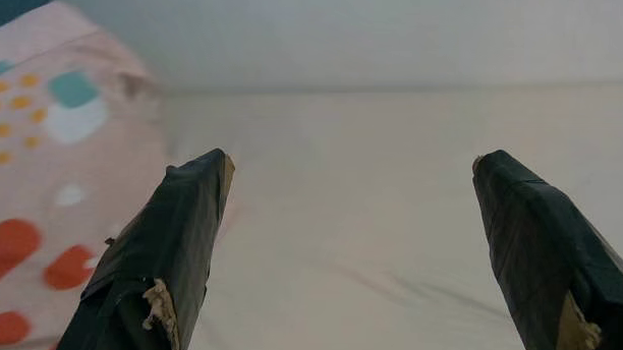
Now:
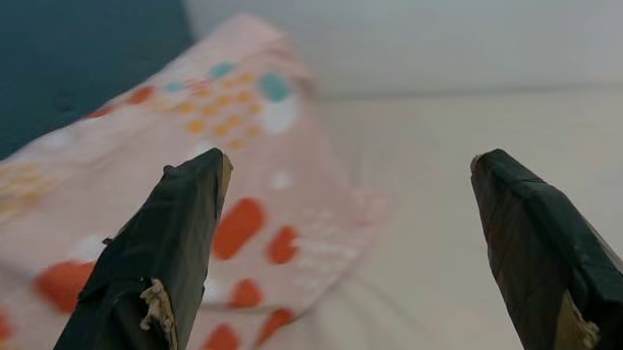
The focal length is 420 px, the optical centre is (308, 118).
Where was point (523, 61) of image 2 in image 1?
[406, 63]
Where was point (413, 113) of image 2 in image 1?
[292, 112]
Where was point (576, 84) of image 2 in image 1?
[457, 89]
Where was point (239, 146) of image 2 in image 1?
[7, 159]
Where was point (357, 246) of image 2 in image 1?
hidden
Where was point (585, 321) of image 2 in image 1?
on the gripper
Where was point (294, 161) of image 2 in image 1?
[94, 173]
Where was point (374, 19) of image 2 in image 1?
[254, 12]
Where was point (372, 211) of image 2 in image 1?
hidden
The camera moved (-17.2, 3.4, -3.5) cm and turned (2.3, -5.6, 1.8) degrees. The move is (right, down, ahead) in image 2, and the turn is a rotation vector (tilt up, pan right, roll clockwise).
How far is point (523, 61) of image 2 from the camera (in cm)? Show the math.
In image 1: (406, 63)
Lens distortion: small
Without the rotation = (406, 63) rotated by (-2.3, 5.6, -1.8) degrees = (448, 75)
Disparity in x = 448 - 523 = -75 px
Pixels from centre = 448 - 308 = 140 px
Depth = (focal length * move right - pixels from centre * move ahead) / disparity = (420 * (-17.2) - 140 * (-3.5)) / (-75) = (-7224 - (-490)) / (-75) = -6734 / (-75) = 89.8 cm
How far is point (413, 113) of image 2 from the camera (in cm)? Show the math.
In image 1: (292, 112)
Lens distortion: small
Without the rotation = (292, 112) rotated by (-2.3, 5.6, -1.8) degrees = (333, 129)
Disparity in x = 333 - 413 = -80 px
Pixels from centre = 333 - 308 = 25 px
Depth = (focal length * move right - pixels from centre * move ahead) / disparity = (420 * (-17.2) - 25 * (-3.5)) / (-80) = (-7224 - (-87.5)) / (-80) = -7136.5 / (-80) = 89.2 cm
